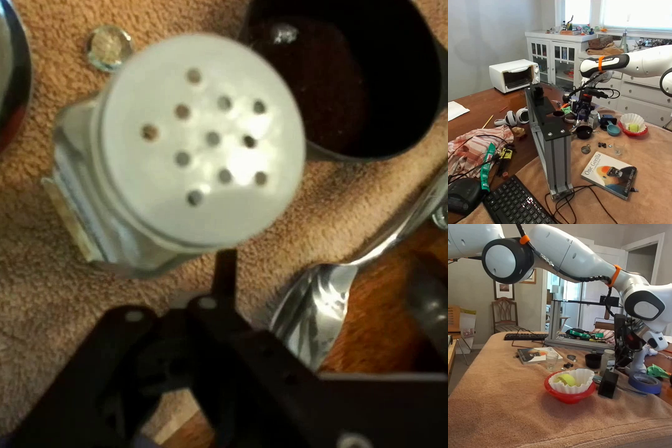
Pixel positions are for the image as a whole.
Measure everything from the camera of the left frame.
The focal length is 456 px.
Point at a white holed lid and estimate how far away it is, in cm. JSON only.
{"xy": [203, 140], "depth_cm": 8.4}
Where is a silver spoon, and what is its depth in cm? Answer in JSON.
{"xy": [318, 305], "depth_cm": 20.3}
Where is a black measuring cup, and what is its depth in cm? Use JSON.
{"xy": [343, 74], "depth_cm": 21.9}
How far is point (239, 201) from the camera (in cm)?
8.6
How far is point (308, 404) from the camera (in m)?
0.078
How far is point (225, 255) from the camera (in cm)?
15.4
